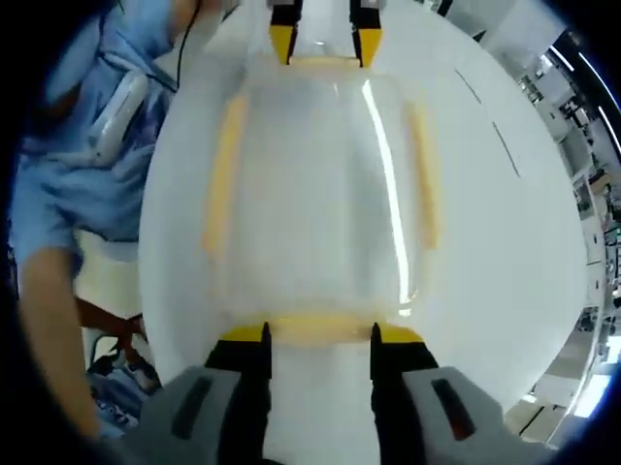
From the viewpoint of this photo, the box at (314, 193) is 184 millimetres away.
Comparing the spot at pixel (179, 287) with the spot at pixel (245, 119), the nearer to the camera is the spot at pixel (179, 287).
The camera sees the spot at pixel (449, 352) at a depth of 164 millimetres.
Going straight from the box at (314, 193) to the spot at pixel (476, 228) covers 196 millimetres.
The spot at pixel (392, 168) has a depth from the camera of 198 millimetres.
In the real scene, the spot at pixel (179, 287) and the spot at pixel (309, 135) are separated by 203 millimetres, point to point.
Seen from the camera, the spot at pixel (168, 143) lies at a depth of 185 millimetres.
